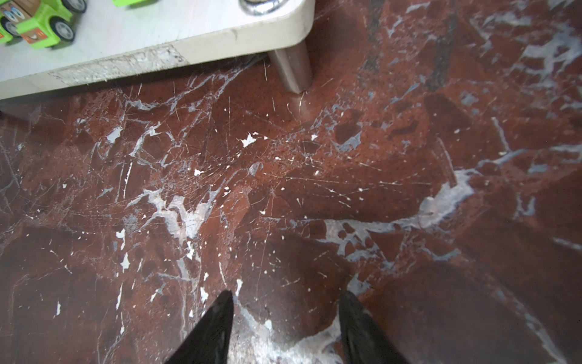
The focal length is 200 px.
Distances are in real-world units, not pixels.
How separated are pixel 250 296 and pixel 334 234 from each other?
68 mm

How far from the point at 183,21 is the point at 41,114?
300mm

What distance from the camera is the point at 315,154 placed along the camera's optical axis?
14.3 centimetres

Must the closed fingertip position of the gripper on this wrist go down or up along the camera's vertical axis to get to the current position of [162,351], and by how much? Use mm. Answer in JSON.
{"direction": "down", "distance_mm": 62}

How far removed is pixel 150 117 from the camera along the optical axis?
20.2 cm

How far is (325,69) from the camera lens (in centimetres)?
15.5

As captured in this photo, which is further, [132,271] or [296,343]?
[132,271]

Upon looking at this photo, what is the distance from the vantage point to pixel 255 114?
165 mm

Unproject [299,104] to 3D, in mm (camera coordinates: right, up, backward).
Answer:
(12, 56, -155)

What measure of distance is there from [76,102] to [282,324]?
1.068 feet

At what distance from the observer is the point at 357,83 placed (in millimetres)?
145

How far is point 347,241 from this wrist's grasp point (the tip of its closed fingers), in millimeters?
54

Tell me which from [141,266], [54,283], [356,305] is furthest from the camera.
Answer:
[54,283]

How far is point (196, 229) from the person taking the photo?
0.523 ft

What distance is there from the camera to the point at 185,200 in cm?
16.8

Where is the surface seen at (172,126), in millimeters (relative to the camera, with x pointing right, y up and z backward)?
(-103, 50, -191)

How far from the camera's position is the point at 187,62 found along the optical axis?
0.124m

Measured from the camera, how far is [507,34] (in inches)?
4.83

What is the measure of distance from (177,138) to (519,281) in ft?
0.791

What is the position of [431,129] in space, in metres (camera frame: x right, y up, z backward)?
(0.090, 0.031, -0.124)

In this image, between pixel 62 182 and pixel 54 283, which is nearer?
pixel 54 283

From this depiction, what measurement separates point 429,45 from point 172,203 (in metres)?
0.217

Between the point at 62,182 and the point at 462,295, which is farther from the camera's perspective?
the point at 62,182

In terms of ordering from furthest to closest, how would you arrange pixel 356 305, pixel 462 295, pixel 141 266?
1. pixel 141 266
2. pixel 462 295
3. pixel 356 305

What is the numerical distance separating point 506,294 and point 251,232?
140mm

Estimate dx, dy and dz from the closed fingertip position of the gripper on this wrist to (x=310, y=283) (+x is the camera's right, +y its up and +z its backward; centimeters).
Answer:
(1.8, -0.7, -3.2)

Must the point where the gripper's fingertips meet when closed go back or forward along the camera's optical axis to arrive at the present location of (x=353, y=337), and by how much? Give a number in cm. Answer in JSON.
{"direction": "back", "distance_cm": 1.8}
